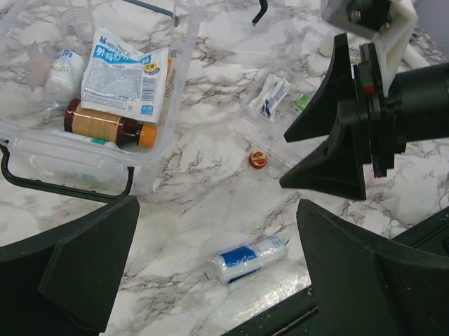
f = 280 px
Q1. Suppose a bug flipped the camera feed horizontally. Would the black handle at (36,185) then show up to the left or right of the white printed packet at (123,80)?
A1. Right.

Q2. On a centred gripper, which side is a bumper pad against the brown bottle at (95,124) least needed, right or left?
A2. Right.

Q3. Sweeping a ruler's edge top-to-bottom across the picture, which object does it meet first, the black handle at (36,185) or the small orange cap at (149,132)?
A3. The small orange cap.

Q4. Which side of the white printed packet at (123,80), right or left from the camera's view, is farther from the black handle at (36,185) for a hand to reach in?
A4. Right.

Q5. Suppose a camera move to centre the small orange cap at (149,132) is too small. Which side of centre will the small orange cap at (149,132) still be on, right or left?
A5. Left.

